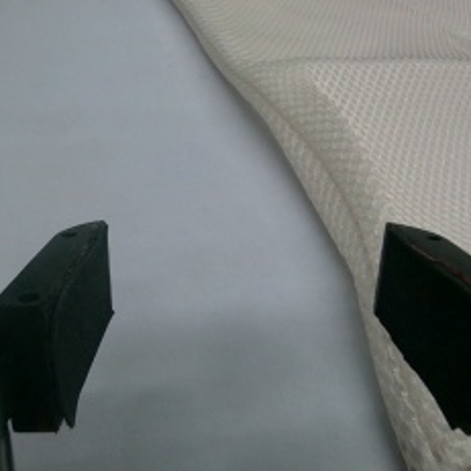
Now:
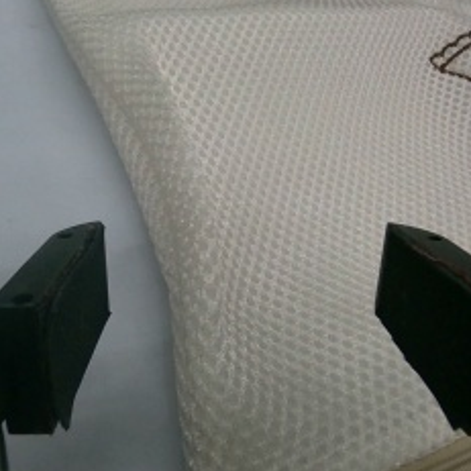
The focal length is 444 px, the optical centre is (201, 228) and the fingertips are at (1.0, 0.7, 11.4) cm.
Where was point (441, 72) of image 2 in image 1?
out of view
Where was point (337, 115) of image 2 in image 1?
[470, 145]
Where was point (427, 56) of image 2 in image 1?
out of view
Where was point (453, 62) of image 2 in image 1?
out of view
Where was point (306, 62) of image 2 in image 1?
[439, 101]
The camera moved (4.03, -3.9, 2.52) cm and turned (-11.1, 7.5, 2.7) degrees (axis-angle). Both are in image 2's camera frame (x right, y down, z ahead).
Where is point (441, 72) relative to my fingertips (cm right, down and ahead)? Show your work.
In image 1: out of view, so can't triangulate
Depth by eye ≈ 21.0 cm
Right of the camera = (x - centre x) · depth / focal length = (441 - 201) · 21.0 / 444 = 11.4 cm
Down from the camera = (y - centre y) · depth / focal length = (72 - 228) · 21.0 / 444 = -7.4 cm
Offset = (right, down, depth) - fingertips = (11.4, -7.4, 21.0) - (1.0, 0.7, 11.4) = (10.4, -8.1, 9.6) cm
Between the fingers? no
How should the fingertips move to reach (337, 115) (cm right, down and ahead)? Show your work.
In image 1: (470, 145)
Lens distortion: small
With the camera's turn undone = (470, 145) rotated by (11.1, -7.5, -2.7) degrees = (403, 49)
Parallax in x = 403 - 337 = 66 px
Pixels from centre = 403 - 201 = 202 px
Depth = (focal length · move right - pixels from centre · move ahead) / parallax = (444 · 4.03 - 202 · 2.52) / 66 = (1789.32 - 509.04) / 66 = 1280.28 / 66 = 19.4 cm
Right of the camera = (x - centre x) · depth / focal length = (337 - 201) · 19.4 / 444 = 5.9 cm
Down from the camera = (y - centre y) · depth / focal length = (115 - 228) · 19.4 / 444 = -4.9 cm
Offset = (right, down, depth) - fingertips = (5.9, -4.9, 19.4) - (1.0, 0.7, 11.4) = (4.9, -5.6, 8.0) cm
Between the fingers? no
